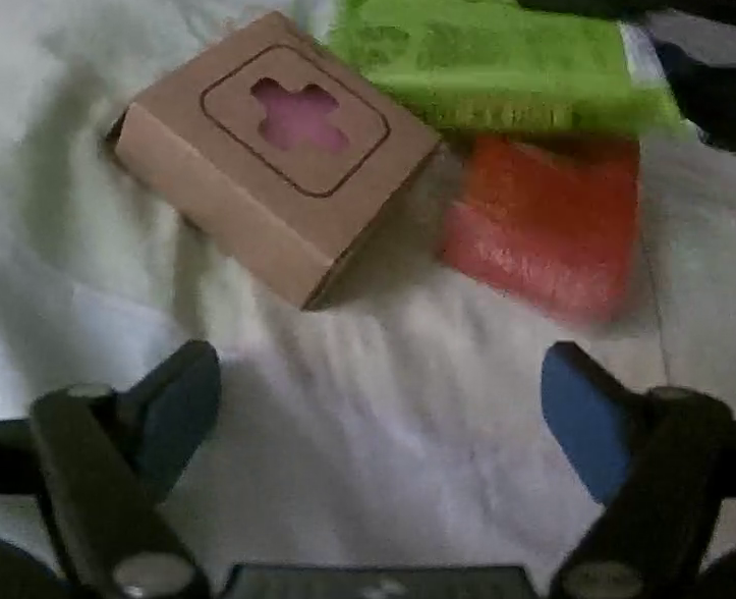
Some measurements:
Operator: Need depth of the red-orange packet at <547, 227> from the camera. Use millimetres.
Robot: 220
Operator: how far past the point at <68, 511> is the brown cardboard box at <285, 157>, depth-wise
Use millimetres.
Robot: 109
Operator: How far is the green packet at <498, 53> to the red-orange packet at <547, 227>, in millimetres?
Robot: 56
